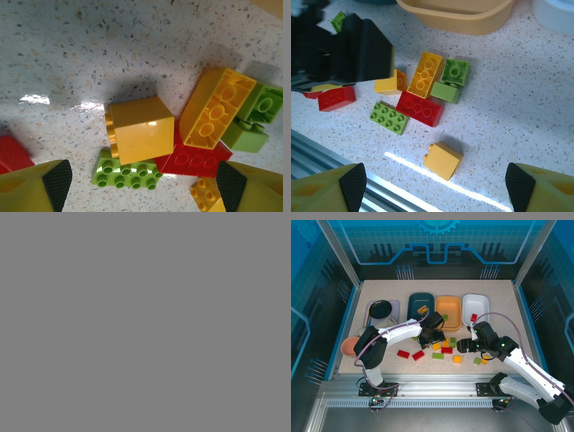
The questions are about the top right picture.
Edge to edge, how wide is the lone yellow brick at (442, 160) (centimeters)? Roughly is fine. The lone yellow brick at (442, 160): about 4 centimeters.
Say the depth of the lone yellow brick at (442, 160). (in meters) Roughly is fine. 0.22 meters.
